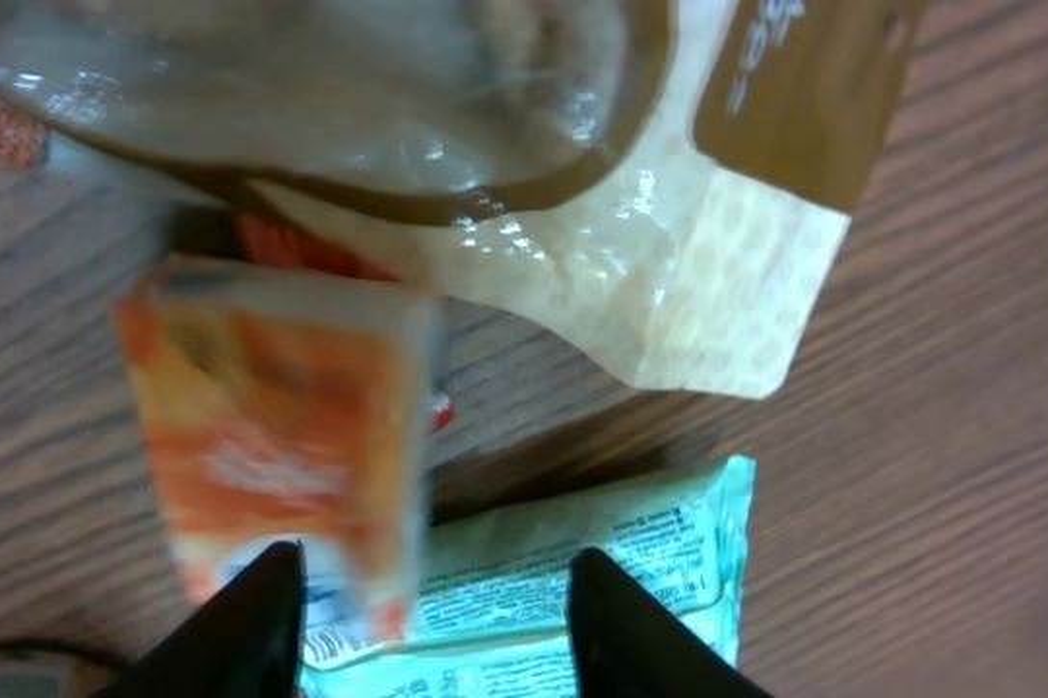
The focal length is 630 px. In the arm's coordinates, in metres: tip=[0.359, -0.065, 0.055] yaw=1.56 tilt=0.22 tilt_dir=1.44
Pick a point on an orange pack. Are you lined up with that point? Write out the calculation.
Orange pack: at (278, 361)
Where the gripper would land: (418, 495)
Gap right in the image ≈ -0.022 m
Gap up in the image ≈ 0.027 m
Image right, in the arm's axes = (cos(yaw), sin(yaw)) = (cos(1.56), sin(1.56)) = (0.011, 1.000)
Image up, in the arm's axes = (-sin(yaw), cos(yaw)) = (-1.000, 0.011)
Move = gap right × image right + gap up × image up = -0.022 × (0.011, 1.000) + 0.027 × (-1.000, 0.011) = (-0.027, -0.022) m
New position = tip + move = (0.359, -0.065) + (-0.027, -0.022) = (0.332, -0.087) m
Length of the move = √((-0.027)² + (-0.022)²) = 0.035 m
Lined up (within 0.02 m)? 0.035 ≥ 0.02, so no
